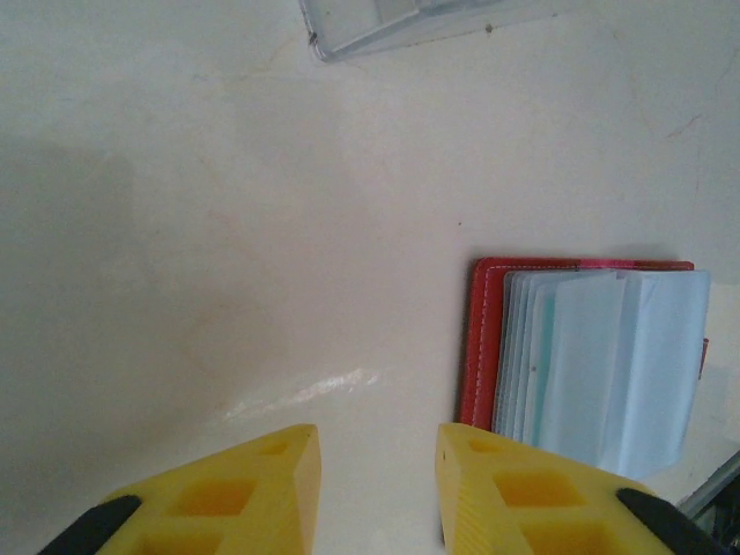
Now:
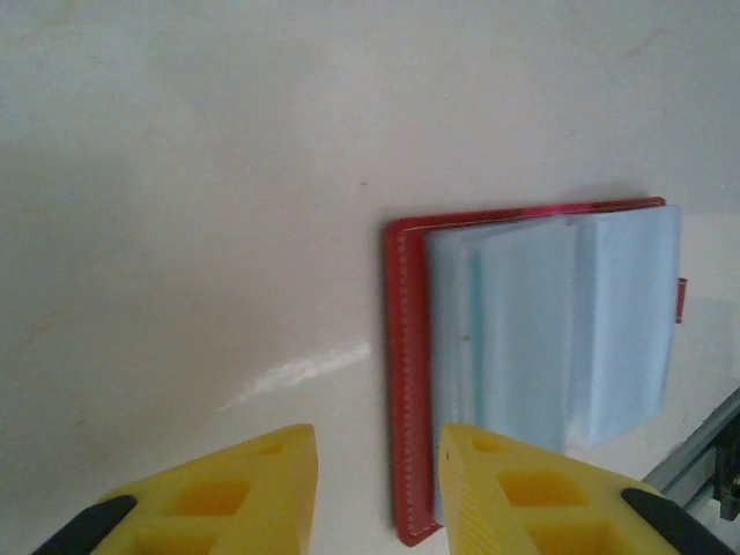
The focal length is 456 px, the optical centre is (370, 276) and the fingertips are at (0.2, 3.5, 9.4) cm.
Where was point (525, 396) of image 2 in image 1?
[572, 429]
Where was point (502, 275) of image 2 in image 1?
[566, 317]
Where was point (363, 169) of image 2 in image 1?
[458, 211]
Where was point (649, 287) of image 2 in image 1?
[679, 343]
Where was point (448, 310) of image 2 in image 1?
[521, 343]
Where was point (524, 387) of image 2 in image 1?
[572, 421]
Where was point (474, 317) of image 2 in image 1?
[543, 351]
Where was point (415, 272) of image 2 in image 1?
[495, 305]
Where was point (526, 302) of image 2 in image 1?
[581, 343]
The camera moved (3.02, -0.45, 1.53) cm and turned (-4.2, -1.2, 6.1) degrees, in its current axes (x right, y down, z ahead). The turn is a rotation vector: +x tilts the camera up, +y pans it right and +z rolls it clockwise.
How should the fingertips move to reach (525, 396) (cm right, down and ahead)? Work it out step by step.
Same point in image 1: (572, 429)
Lens distortion: small
Corrected for the turn = (572, 429) rotated by (4.2, 1.2, -6.1) degrees = (593, 372)
Disparity in x = 593 - 525 = 68 px
Pixels from centre = 593 - 370 = 223 px
Depth = (focal length · move right - pixels from centre · move ahead) / disparity = (456 · 3.02 - 223 · 1.53) / 68 = (1377.12 - 341.19) / 68 = 1035.93 / 68 = 15.2 cm
Right of the camera = (x - centre x) · depth / focal length = (525 - 370) · 15.2 / 456 = 5.2 cm
Down from the camera = (y - centre y) · depth / focal length = (396 - 276) · 15.2 / 456 = 4.0 cm
Offset = (right, down, depth) - fingertips = (5.2, 4.0, 15.2) - (0.2, 3.5, 9.4) = (5.0, 0.5, 5.8) cm
Would the fingertips close on that exact spot? no
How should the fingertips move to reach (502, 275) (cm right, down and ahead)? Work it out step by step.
Same point in image 1: (566, 317)
Lens distortion: small
Corrected for the turn = (566, 317) rotated by (4.2, 1.2, -6.1) degrees = (578, 262)
Disparity in x = 578 - 502 = 76 px
Pixels from centre = 578 - 370 = 208 px
Depth = (focal length · move right - pixels from centre · move ahead) / disparity = (456 · 3.02 - 208 · 1.53) / 76 = (1377.12 - 318.24) / 76 = 1058.88 / 76 = 13.9 cm
Right of the camera = (x - centre x) · depth / focal length = (502 - 370) · 13.9 / 456 = 4.0 cm
Down from the camera = (y - centre y) · depth / focal length = (275 - 276) · 13.9 / 456 = 0.0 cm
Offset = (right, down, depth) - fingertips = (4.0, 0.0, 13.9) - (0.2, 3.5, 9.4) = (3.8, -3.5, 4.5) cm
Would the fingertips close on that exact spot? no
